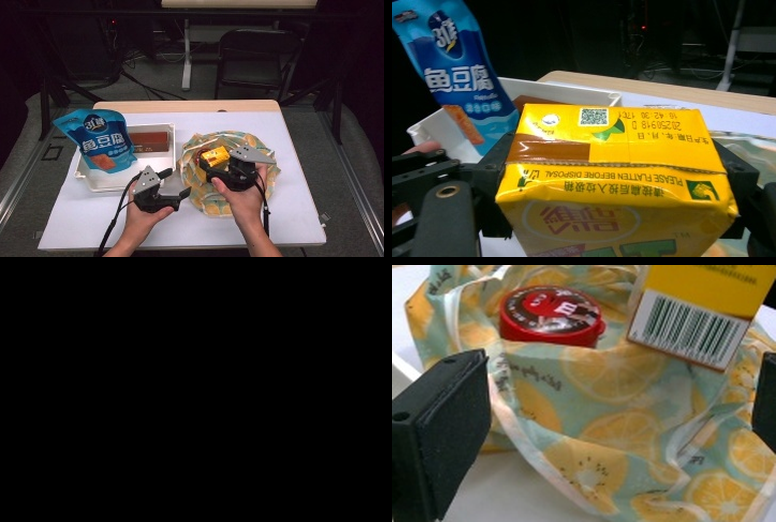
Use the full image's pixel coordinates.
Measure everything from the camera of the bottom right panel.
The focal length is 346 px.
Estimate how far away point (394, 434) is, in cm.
6.6
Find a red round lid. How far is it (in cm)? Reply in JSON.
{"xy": [552, 318], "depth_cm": 20.6}
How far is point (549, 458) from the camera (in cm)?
15.6
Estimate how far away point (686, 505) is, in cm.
19.1
